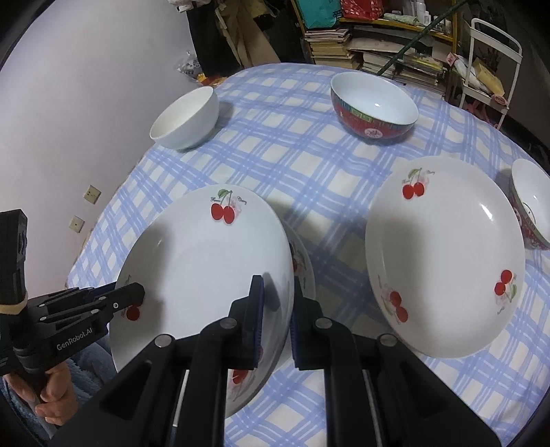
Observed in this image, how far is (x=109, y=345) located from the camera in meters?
0.12

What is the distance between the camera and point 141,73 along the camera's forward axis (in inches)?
28.65

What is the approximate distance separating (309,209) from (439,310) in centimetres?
16.5

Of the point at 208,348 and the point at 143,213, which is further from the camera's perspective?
the point at 143,213

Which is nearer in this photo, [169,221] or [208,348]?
[208,348]

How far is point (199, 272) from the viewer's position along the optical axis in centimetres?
16.9

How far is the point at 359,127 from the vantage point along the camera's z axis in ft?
0.65

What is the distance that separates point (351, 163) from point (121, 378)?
10.07 inches

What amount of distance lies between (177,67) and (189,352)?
4.223 feet

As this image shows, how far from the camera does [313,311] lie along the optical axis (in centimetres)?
8.8

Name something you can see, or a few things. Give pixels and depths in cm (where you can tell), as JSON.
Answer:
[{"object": "white rack", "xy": [496, 44]}, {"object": "red-patterned bowl", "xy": [374, 110], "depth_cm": 23.3}]

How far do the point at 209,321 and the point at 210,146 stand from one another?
266mm

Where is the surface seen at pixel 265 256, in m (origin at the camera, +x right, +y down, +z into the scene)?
(-0.006, 0.019, 0.140)

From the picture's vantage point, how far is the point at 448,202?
6.50 inches

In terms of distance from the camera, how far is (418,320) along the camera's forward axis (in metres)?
0.14

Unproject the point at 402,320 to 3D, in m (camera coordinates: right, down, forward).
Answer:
(0.102, 0.073, 0.134)

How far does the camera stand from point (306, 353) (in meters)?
0.07

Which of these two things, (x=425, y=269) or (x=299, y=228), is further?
(x=299, y=228)
